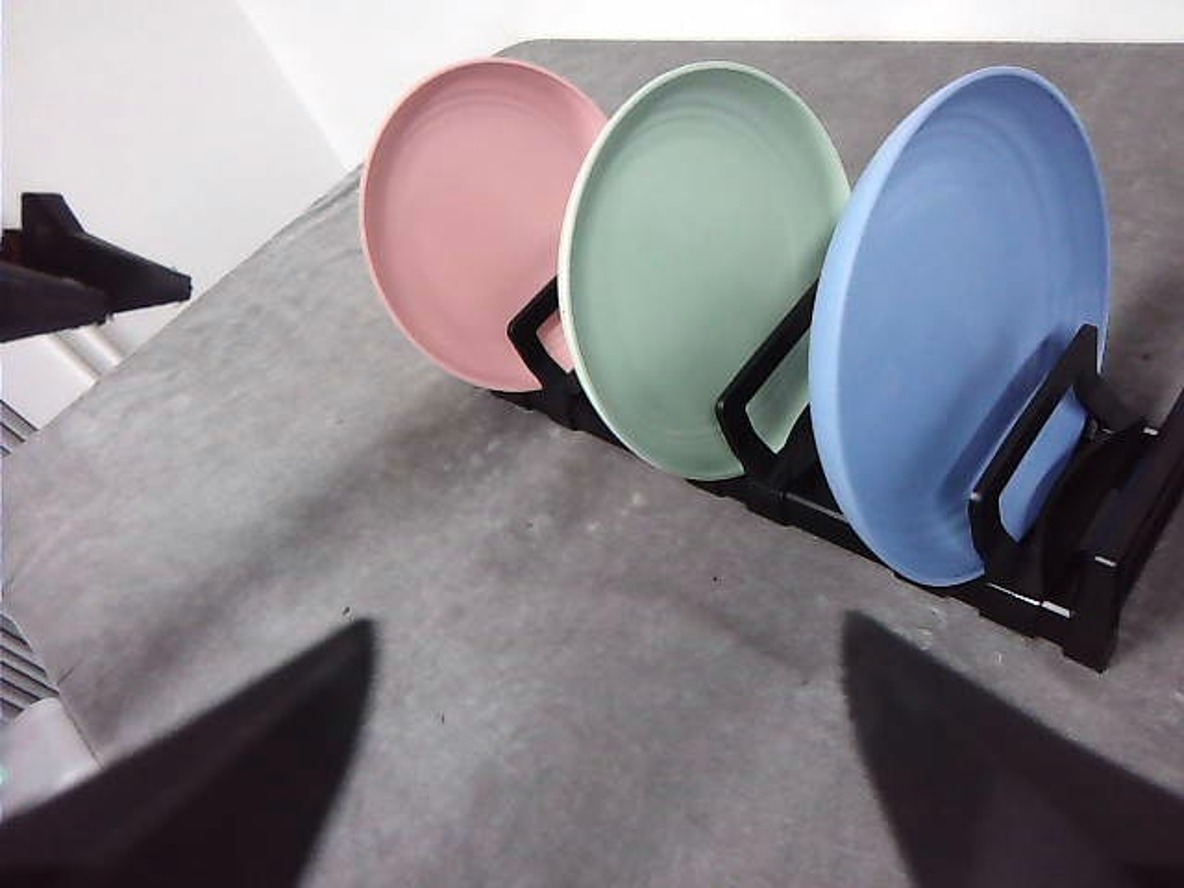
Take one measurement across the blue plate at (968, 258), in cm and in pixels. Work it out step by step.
Physical size ≈ 18.6 cm
Opposite edges: (847, 516), (1064, 99)
Size in pixels = √((1064 − 847)² + (516 − 99)²) = 470 px
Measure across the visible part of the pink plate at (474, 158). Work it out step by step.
Physical size ≈ 18.5 cm
Opposite edges: (431, 357), (506, 59)
Size in pixels = √((506 − 431)² + (357 − 59)²) = 307 px
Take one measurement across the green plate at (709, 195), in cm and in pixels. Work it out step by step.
Physical size ≈ 18.6 cm
Opposite edges: (617, 433), (758, 71)
Size in pixels = √((758 − 617)² + (433 − 71)²) = 388 px
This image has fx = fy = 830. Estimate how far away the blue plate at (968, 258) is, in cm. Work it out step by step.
Distance from the camera = focal length × physical size / size in pixels = 830 × 18.6 / 470 = 32.8 cm
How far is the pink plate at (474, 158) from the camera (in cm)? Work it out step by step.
Distance from the camera = focal length × physical size / size in pixels = 830 × 18.5 / 307 = 50.0 cm
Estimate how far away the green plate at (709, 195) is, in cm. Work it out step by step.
Distance from the camera = focal length × physical size / size in pixels = 830 × 18.6 / 388 = 39.8 cm
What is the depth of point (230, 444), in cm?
66.4
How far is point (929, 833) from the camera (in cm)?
9.7
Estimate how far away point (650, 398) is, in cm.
40.5
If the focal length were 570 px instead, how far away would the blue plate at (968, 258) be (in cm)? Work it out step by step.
Distance from the camera = focal length × physical size / size in pixels = 570 × 18.6 / 470 = 22.6 cm
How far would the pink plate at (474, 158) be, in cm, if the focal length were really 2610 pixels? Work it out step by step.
Distance from the camera = focal length × physical size / size in pixels = 2610 × 18.5 / 307 = 157.3 cm
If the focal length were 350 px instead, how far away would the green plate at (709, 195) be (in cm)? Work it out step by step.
Distance from the camera = focal length × physical size / size in pixels = 350 × 18.6 / 388 = 16.8 cm
